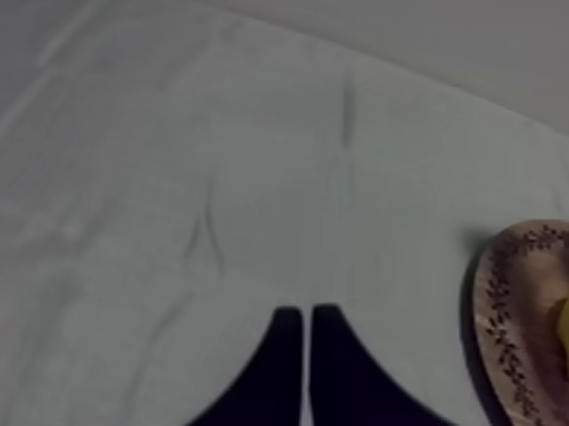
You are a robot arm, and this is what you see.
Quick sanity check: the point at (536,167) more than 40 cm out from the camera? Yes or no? Yes.
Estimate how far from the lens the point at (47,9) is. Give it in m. 0.557 m.
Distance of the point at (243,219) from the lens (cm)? 41.0 cm.
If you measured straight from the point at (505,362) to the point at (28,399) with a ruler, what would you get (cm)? 29.8 cm.
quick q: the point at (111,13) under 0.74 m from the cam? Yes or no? Yes.
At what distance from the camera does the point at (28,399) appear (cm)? 27.3 cm.
